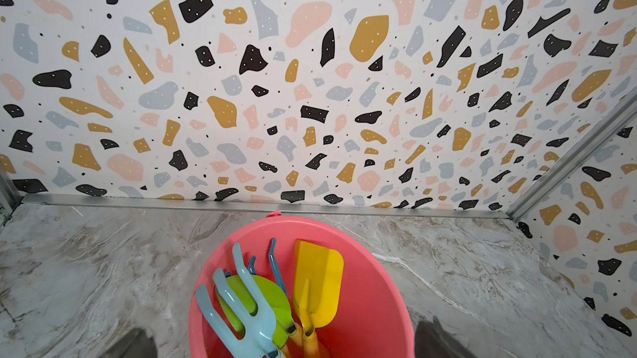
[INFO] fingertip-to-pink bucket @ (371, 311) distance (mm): 246
